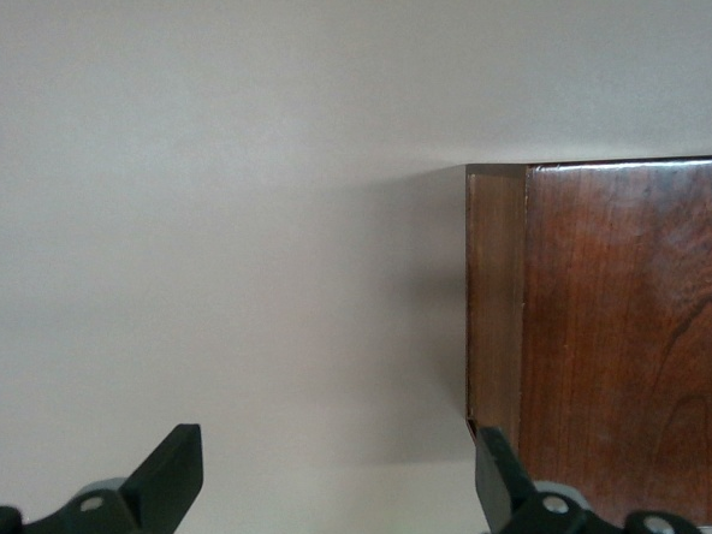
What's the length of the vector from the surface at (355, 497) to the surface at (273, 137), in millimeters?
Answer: 507
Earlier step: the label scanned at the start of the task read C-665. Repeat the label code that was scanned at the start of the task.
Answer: The label scanned at the start of the task read C-665.
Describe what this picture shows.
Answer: Two black gripper fingers reach in from the bottom edge in front of a plain pale surface, with a glossy reddish-brown wooden box-like object on the right.
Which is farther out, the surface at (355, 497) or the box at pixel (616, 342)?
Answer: surface at (355, 497)
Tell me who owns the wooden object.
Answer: Can't tell from the photo.
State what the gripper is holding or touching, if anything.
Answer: The gripper doesn't appear to be holding anything, and I can't tell for sure whether a finger is touching something.
